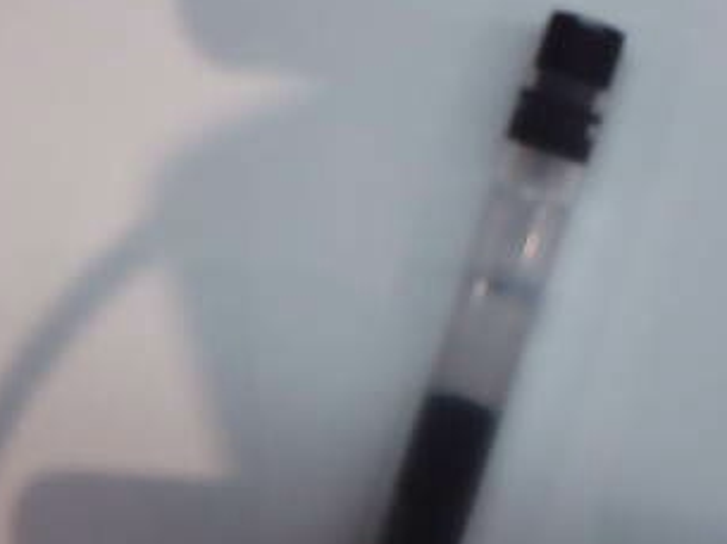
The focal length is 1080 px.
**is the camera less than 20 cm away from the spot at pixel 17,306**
Yes.

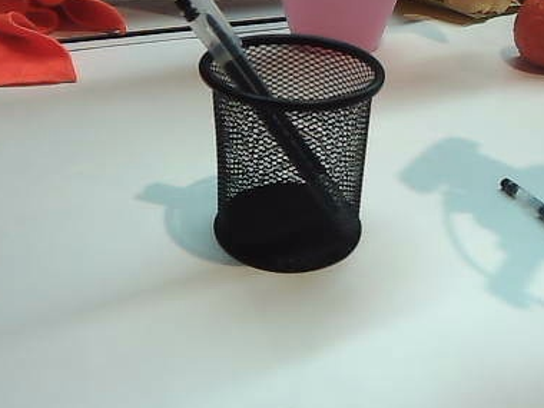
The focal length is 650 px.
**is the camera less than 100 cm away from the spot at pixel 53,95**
Yes.

